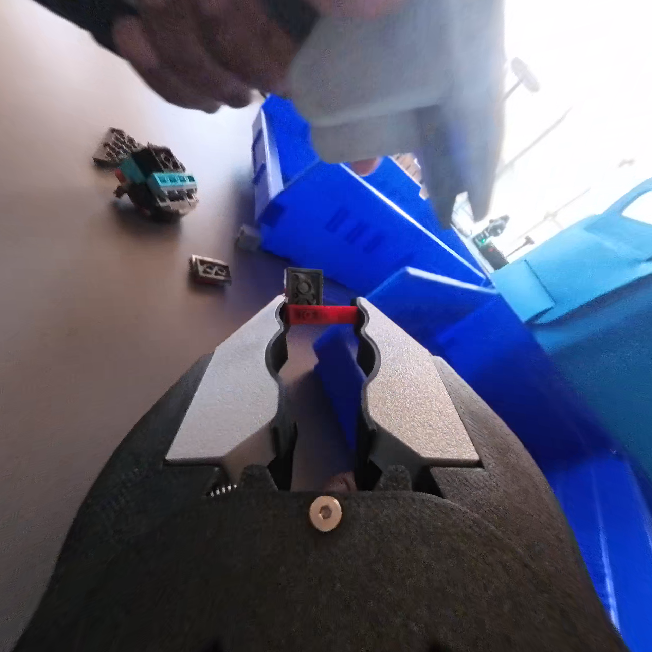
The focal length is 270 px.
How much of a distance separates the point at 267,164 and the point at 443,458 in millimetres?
259

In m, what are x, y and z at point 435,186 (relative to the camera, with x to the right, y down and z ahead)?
(0.049, -0.063, 0.123)

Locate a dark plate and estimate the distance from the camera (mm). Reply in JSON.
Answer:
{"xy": [210, 270], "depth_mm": 193}

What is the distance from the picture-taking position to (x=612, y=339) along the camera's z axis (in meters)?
0.299

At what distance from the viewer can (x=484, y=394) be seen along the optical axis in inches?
14.43

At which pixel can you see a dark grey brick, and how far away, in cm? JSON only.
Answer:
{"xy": [303, 289], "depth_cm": 12.1}

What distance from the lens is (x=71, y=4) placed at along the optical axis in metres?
0.091

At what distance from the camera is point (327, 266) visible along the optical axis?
10.94 inches

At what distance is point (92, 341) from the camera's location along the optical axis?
131mm

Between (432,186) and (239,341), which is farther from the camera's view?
(432,186)

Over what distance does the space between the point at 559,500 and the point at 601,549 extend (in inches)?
2.81

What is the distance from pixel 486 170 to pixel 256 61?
90 mm

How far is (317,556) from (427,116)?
0.150 metres

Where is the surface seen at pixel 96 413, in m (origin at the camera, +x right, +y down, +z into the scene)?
(-0.099, 0.038, 0.118)

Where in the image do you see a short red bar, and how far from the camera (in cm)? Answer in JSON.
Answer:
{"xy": [319, 314], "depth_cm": 11.9}

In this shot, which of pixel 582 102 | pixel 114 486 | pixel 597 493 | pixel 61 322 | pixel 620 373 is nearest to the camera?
pixel 114 486

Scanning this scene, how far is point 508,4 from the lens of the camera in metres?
2.590

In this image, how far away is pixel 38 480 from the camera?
98 millimetres

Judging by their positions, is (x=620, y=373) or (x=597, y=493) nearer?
(x=597, y=493)

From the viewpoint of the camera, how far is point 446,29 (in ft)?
0.228

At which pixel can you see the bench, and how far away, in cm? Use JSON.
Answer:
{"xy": [70, 317], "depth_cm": 13.1}
